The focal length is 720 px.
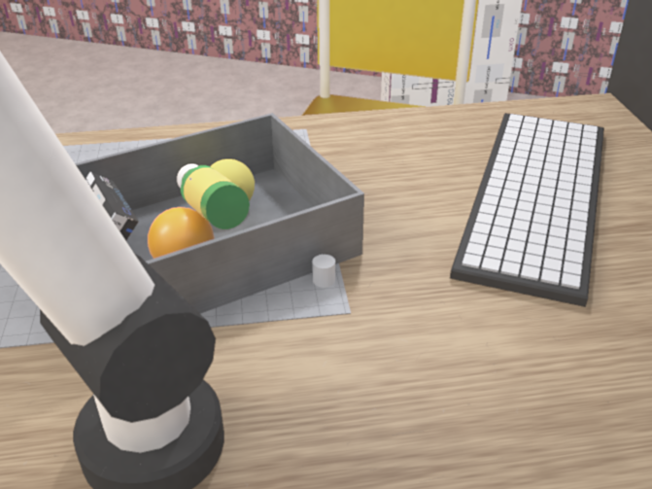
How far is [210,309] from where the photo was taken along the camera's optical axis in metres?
0.678

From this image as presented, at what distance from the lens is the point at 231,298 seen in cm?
68.5

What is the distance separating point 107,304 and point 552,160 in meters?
0.612

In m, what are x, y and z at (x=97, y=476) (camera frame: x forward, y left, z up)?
(0.501, 0.158, -0.161)

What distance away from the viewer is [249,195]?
0.785 meters

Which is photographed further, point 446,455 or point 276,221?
point 276,221

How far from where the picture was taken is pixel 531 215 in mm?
772

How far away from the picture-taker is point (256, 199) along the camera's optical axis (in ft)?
2.701

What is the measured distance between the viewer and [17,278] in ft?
1.312

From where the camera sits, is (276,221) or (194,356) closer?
(194,356)

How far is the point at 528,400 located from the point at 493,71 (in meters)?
2.363

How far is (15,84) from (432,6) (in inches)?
64.11

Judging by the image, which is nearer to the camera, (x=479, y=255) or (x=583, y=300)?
(x=583, y=300)

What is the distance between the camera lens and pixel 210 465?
52.8 cm

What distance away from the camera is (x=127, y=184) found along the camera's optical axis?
78.8 cm

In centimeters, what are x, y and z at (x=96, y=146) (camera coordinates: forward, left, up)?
(93.1, 29.5, 12.6)

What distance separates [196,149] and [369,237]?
0.219 metres
